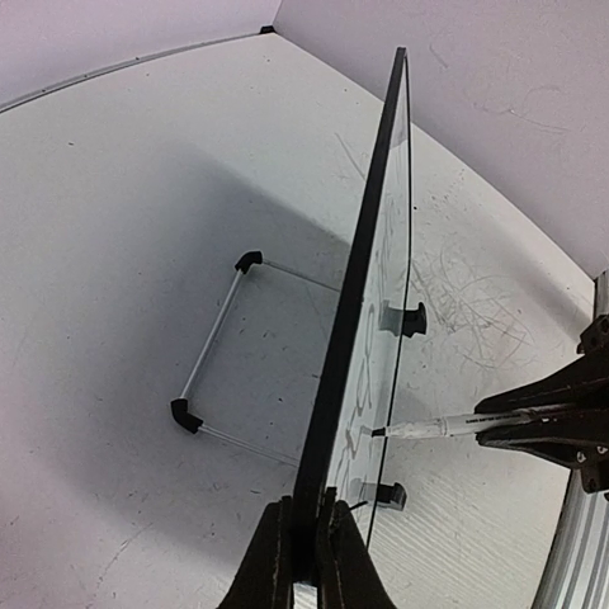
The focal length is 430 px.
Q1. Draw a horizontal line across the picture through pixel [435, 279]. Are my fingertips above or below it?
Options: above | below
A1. below

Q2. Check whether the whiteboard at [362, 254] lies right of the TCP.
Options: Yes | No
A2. Yes

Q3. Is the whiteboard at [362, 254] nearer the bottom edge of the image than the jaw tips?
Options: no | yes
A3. no

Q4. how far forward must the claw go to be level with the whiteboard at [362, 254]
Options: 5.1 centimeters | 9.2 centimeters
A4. 5.1 centimeters

